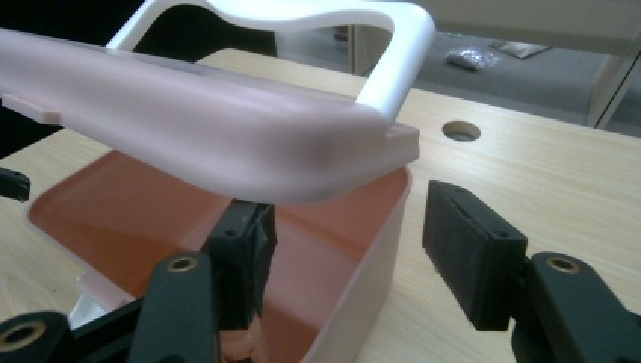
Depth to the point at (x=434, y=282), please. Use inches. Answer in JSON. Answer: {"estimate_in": 11.3}
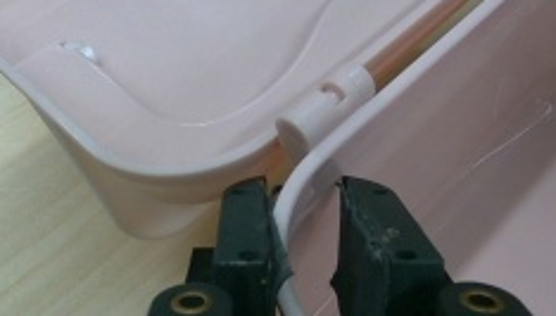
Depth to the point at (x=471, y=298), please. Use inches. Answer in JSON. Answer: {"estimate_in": 2.8}
